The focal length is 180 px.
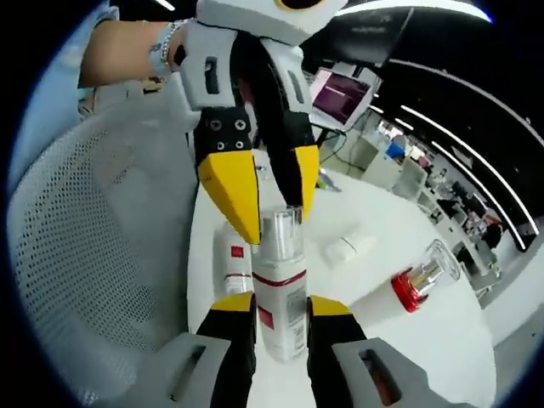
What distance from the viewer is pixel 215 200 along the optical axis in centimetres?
7.8

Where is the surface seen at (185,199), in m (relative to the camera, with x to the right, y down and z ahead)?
(-0.154, -0.022, 0.254)

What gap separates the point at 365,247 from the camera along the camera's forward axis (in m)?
0.334

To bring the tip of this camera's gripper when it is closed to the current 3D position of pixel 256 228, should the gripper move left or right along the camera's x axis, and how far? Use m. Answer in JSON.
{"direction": "left", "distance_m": 0.024}

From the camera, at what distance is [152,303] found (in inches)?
5.21

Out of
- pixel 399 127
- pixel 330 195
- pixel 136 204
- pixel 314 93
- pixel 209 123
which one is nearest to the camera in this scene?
pixel 209 123

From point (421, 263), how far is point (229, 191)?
144 millimetres

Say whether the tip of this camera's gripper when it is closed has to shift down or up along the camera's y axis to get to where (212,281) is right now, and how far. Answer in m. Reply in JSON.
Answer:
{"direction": "down", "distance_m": 0.023}

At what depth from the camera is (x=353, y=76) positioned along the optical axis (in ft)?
1.858

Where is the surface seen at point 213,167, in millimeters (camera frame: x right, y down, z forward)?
(-28, -18, 68)

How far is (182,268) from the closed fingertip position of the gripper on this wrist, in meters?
0.141

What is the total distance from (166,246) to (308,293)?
194 mm

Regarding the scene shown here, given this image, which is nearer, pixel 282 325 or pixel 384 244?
pixel 282 325

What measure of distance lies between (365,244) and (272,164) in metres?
0.291

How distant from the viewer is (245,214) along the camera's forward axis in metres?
0.080

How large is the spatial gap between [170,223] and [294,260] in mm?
197

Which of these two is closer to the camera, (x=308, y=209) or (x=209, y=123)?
(x=209, y=123)

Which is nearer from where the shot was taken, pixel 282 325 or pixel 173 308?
pixel 282 325

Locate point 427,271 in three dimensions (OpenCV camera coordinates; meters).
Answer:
(0.109, 0.044, 0.098)

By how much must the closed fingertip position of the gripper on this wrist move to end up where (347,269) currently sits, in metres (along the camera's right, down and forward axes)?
(0.097, 0.041, 0.154)

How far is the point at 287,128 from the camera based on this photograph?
0.096 meters

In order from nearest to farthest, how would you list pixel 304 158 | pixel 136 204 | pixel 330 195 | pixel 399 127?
pixel 304 158 → pixel 136 204 → pixel 330 195 → pixel 399 127

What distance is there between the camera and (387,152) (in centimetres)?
249.7

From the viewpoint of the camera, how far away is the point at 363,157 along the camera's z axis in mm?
3283

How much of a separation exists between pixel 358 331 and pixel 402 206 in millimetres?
861

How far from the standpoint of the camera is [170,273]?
0.549 ft

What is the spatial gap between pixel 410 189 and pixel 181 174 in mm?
2077
